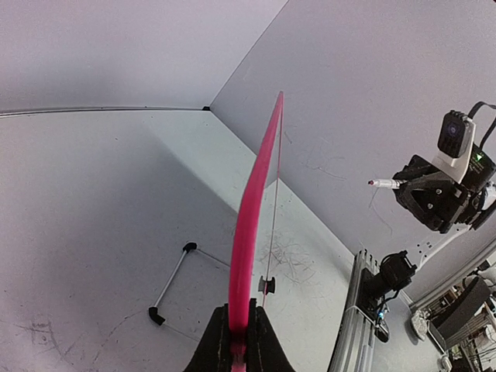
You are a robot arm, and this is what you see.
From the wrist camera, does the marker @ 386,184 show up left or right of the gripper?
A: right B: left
A
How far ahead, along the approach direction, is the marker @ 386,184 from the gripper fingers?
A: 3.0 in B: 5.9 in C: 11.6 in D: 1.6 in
B
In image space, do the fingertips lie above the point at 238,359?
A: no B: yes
B
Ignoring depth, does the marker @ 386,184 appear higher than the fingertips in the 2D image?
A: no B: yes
B
